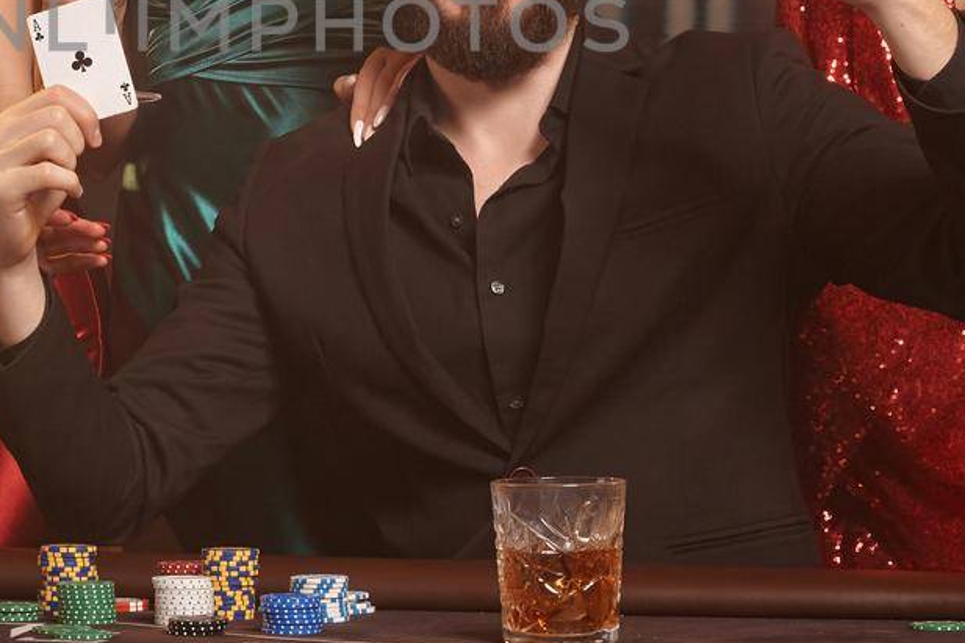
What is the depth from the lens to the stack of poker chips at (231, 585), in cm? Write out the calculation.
Opposite edges: (231, 546), (231, 623)
Physical span parallel to the image plane ≈ 5.0 cm
Span in pixels = 623 - 546 = 77 px
Focal length ≈ 2430 px
Distance = focal length × physical span / span in pixels = 2430 × 5.0 / 77 = 157.8 cm
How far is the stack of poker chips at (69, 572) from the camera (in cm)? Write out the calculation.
Opposite edges: (76, 542), (76, 620)
Physical span parallel to the image plane ≈ 5.4 cm
Span in pixels = 620 - 542 = 78 px
Distance = focal length × physical span / span in pixels = 2430 × 5.4 / 78 = 168.2 cm
